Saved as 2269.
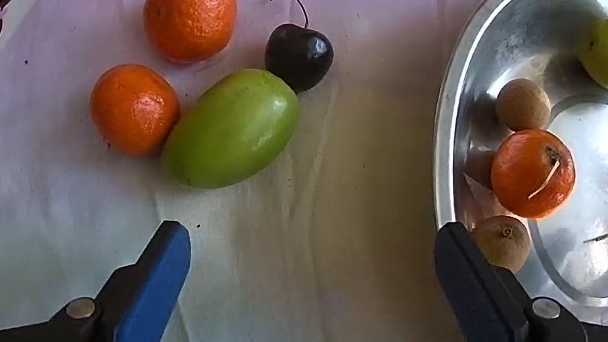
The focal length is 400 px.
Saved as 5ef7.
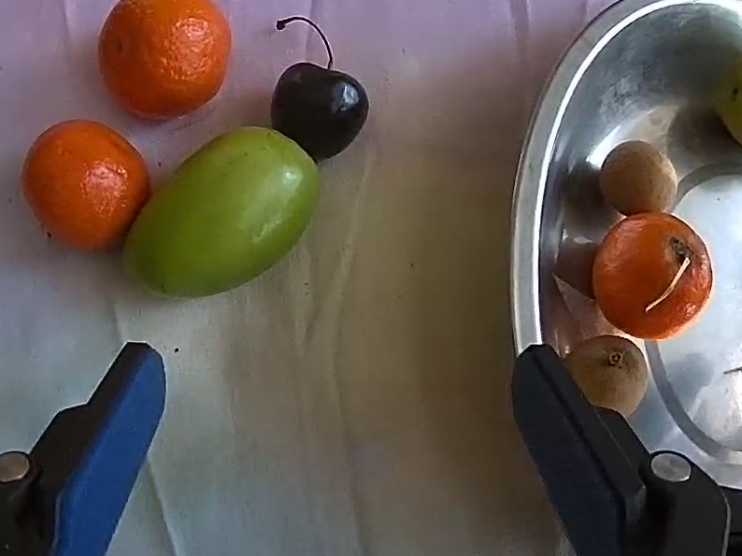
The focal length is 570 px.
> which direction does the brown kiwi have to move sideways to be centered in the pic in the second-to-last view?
left
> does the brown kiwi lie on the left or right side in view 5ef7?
right
